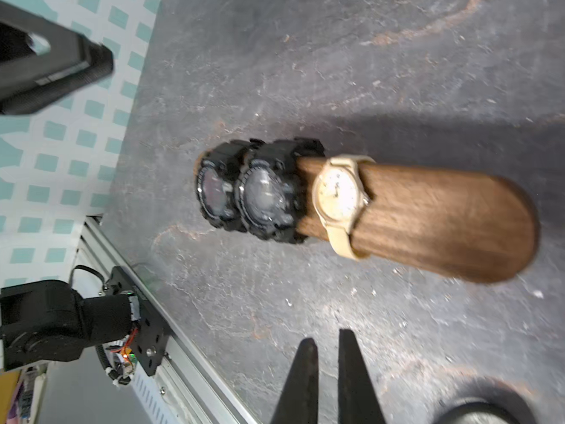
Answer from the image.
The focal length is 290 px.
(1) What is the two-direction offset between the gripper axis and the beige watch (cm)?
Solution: right 0.8 cm and up 1.3 cm
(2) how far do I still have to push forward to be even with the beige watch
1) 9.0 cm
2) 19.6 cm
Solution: 1) 9.0 cm
